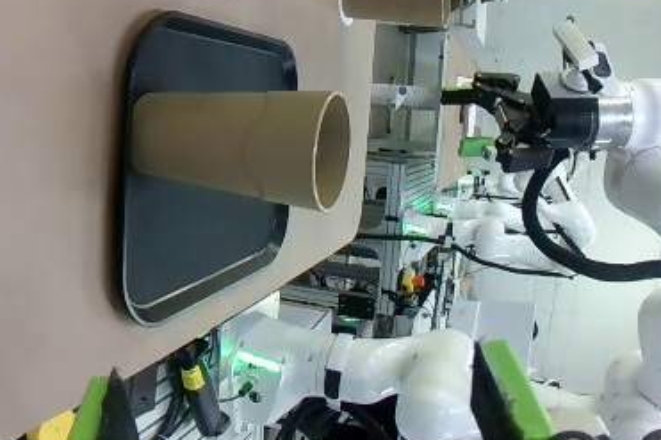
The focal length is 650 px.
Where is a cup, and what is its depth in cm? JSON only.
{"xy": [277, 146], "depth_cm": 42.7}
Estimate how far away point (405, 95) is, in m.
2.384
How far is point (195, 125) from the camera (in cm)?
45.7
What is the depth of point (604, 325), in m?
4.062
